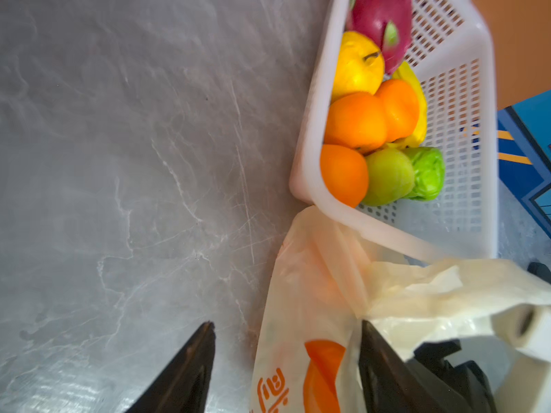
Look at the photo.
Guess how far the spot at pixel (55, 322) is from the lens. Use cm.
Maybe 17.8 cm.
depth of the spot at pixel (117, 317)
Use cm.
About 19.2 cm.
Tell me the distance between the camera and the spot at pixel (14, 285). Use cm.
The camera is 17.2 cm from the spot at pixel (14, 285).
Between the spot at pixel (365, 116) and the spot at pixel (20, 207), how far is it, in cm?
They're about 30.1 cm apart.
